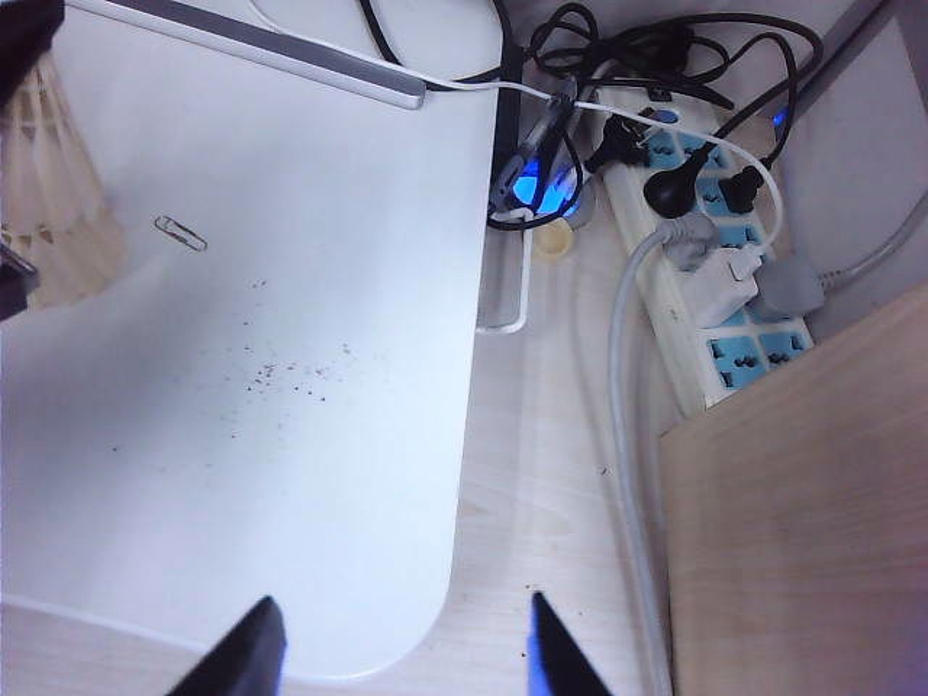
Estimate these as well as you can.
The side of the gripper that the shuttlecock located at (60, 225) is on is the left.
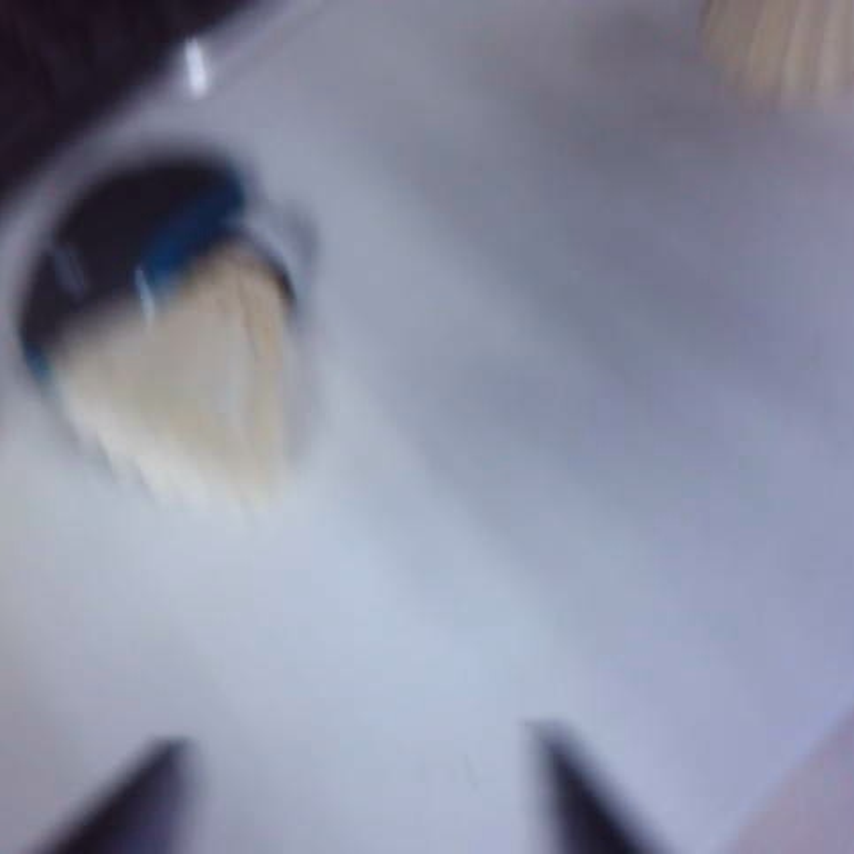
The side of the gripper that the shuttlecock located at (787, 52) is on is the right.
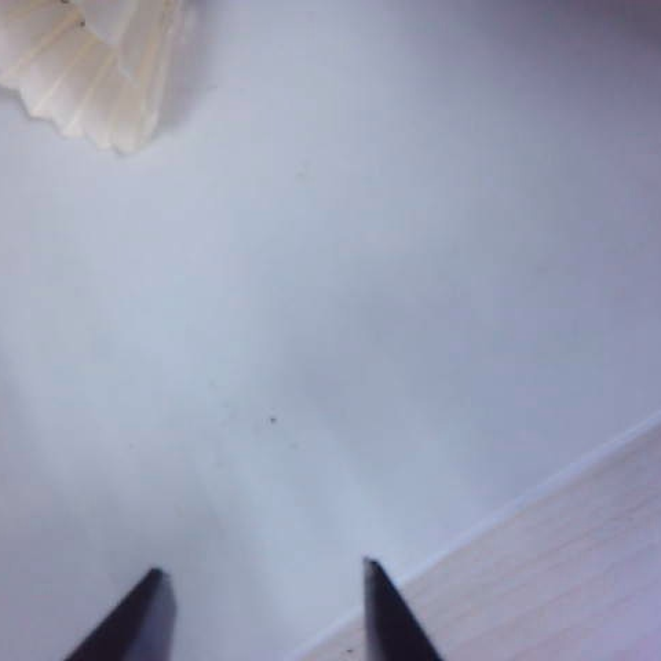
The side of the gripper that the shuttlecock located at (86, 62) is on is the left.
